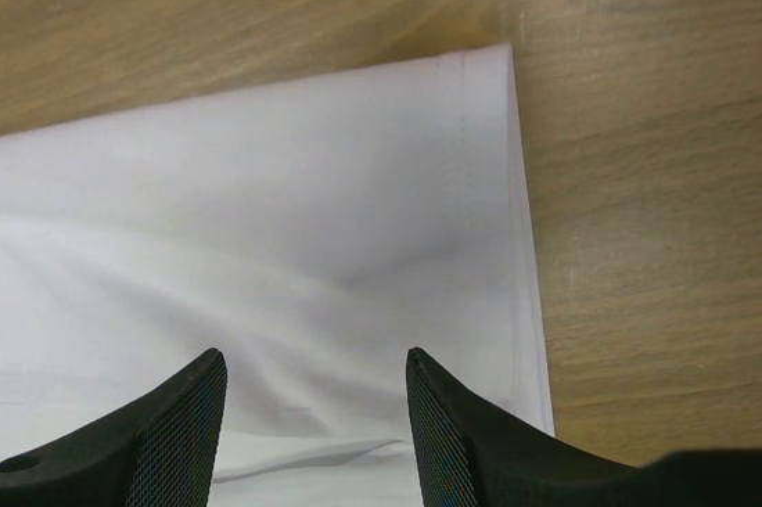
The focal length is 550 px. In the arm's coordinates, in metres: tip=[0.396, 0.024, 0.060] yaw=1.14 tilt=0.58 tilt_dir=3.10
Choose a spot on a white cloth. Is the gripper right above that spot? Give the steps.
White cloth: at (317, 226)
Where the gripper would land: (347, 303)
Offset right in the picture ≈ -0.010 m
Offset up in the picture ≈ 0.027 m
Picture right, in the arm's axes = (cos(yaw), sin(yaw)) = (cos(1.14), sin(1.14)) = (0.418, 0.909)
Picture up, in the arm's axes = (-sin(yaw), cos(yaw)) = (-0.909, 0.418)
Move = offset right * picture right + offset up * picture up = -0.010 * (0.418, 0.909) + 0.027 * (-0.909, 0.418) = (-0.029, 0.002) m
Goal = tip + move = (0.396, 0.024) + (-0.029, 0.002) = (0.367, 0.026) m
Distance to move = sqrt((-0.029)^2 + 0.002^2) = 0.029 m
Lined up (within 0.02 m)? 0.029 >= 0.02, so no
